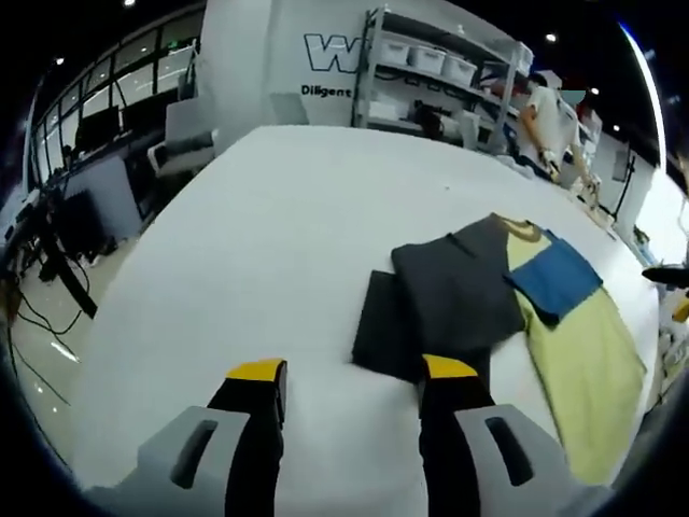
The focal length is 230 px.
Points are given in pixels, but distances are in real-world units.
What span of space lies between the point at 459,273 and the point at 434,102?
2.858 m

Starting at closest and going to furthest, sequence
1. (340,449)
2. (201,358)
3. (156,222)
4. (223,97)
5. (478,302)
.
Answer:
(340,449)
(201,358)
(478,302)
(156,222)
(223,97)

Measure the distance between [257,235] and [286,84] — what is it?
2427mm

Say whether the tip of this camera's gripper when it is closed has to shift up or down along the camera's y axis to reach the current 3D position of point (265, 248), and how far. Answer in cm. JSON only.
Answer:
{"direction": "up", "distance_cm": 6.1}

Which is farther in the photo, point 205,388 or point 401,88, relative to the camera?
point 401,88

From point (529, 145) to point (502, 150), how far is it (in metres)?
1.254

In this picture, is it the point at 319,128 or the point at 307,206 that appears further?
the point at 319,128

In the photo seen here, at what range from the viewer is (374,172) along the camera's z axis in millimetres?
401

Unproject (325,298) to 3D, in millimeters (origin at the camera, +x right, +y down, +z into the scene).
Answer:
(-18, 31, 175)

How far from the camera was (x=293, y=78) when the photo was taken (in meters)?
1.764

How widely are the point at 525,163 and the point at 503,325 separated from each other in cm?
154.8

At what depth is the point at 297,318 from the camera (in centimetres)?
15.8

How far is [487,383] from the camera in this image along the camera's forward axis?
0.391ft

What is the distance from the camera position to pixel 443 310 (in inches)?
6.59

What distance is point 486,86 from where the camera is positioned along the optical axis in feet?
5.809

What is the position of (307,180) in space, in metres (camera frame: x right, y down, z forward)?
(-0.066, -0.124, 0.343)

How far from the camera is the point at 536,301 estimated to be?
0.182m

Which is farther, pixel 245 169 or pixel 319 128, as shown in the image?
pixel 319 128

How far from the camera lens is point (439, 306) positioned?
0.171 metres

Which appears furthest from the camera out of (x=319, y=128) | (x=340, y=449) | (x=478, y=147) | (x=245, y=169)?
(x=478, y=147)

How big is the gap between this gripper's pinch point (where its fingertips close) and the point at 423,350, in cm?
5.3

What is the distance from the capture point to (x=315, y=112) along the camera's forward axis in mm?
2065

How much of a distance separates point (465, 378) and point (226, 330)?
149 mm

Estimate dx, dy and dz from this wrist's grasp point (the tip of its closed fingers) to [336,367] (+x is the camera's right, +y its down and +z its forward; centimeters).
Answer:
(-0.6, 1.8, 0.9)

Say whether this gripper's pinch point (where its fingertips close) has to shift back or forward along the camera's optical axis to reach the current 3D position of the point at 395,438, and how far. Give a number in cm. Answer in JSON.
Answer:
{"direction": "back", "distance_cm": 2.5}

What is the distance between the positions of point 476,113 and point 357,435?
3.309 m

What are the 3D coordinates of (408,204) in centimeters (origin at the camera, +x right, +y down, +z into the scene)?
(8.6, -7.9, 31.8)
